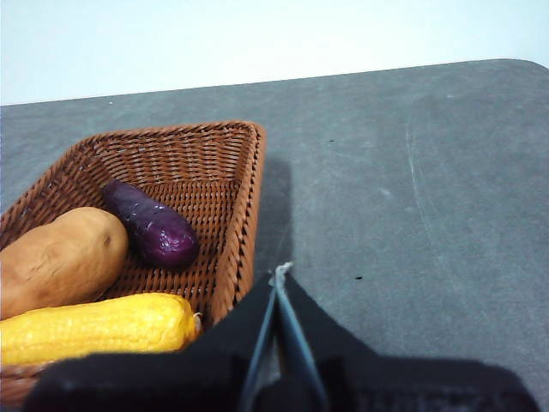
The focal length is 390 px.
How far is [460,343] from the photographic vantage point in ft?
0.776

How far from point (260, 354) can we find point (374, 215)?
0.276 meters

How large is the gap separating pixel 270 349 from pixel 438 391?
0.212ft

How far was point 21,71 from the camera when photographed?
27.99 inches

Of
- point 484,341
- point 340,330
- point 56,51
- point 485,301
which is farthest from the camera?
point 56,51

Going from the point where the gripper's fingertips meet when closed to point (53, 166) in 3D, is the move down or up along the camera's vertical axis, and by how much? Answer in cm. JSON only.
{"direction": "up", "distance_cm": 6.0}

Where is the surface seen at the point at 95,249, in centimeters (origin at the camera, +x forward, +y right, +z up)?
(25.0, -11.9, -2.9)

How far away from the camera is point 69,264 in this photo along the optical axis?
23.9 centimetres

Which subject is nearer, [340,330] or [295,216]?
[340,330]

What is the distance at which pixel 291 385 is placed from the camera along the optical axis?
8.4cm

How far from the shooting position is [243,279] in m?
0.212

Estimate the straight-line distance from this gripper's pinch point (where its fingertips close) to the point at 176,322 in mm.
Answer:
99

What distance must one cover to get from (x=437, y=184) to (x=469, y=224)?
0.211ft

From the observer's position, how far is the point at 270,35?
672 mm

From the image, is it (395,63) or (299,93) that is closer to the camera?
(299,93)

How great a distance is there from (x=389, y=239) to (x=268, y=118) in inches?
12.19

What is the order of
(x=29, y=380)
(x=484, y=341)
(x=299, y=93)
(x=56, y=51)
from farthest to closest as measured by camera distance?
1. (x=56, y=51)
2. (x=299, y=93)
3. (x=484, y=341)
4. (x=29, y=380)

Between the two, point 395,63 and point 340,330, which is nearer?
point 340,330

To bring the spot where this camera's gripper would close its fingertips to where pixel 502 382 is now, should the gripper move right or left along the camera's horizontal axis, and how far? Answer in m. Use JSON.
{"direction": "right", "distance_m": 0.031}

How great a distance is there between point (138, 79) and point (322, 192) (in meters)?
0.499

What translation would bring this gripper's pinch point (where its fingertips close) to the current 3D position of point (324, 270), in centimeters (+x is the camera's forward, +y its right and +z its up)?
(16.5, 3.4, -2.5)

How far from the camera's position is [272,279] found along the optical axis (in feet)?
0.390

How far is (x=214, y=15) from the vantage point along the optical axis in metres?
0.654

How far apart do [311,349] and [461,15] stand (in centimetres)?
72.8

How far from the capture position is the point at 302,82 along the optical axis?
690mm

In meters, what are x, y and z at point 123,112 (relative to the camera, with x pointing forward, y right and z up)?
(0.650, -0.265, 0.155)

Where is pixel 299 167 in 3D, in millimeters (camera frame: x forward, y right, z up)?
(437, 21, 42)
